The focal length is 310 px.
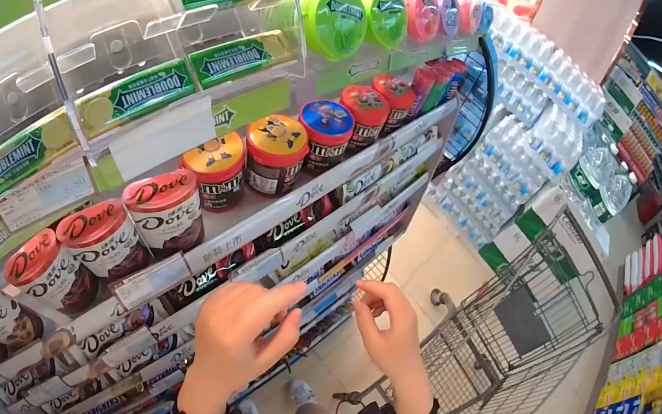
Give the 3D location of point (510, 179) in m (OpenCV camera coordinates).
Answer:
(1.040, -0.150, 1.543)

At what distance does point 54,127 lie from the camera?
0.401 ft

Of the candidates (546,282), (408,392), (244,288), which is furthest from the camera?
(546,282)

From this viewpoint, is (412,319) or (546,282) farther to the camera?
(546,282)

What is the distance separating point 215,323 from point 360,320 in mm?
166

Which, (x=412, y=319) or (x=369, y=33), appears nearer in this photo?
(x=369, y=33)

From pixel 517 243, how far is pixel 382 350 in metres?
1.639

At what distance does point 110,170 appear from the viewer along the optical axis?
0.167 meters

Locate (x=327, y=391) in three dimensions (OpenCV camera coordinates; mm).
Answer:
(17, 826, 1212)

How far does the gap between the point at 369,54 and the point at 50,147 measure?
0.298 meters

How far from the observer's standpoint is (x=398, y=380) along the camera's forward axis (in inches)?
12.07

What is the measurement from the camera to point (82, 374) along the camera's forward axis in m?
0.233

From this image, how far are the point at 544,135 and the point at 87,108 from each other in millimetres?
1657

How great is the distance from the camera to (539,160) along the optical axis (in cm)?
132.4

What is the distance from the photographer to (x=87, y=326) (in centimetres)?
20.4

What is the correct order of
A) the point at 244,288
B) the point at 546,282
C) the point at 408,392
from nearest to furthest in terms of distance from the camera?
the point at 244,288
the point at 408,392
the point at 546,282

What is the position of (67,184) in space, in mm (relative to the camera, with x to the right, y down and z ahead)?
(-171, -15, 147)

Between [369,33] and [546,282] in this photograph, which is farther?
[546,282]

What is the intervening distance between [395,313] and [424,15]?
329 millimetres

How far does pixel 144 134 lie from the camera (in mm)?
172

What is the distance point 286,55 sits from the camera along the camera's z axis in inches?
8.59

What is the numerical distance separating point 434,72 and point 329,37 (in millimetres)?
280

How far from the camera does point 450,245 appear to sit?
207.8cm
